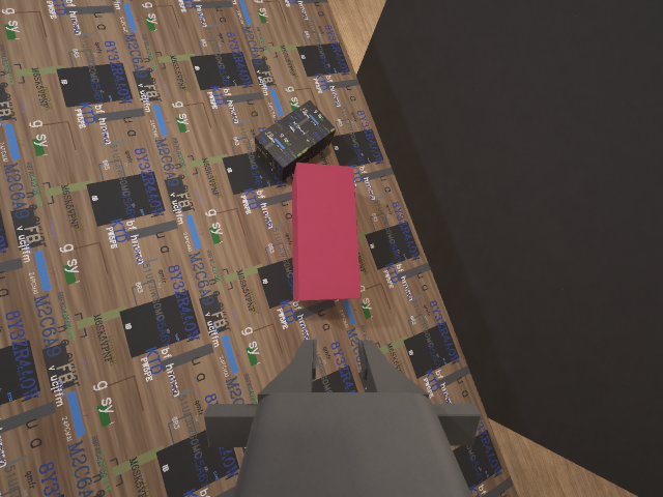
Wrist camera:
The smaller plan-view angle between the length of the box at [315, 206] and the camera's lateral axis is 88°.
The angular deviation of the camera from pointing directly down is 17°.
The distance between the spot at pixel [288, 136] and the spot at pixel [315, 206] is 13 centimetres.
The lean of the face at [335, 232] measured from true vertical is 90°.
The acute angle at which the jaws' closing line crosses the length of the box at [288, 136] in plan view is 44°.
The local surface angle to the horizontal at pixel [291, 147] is 0°.
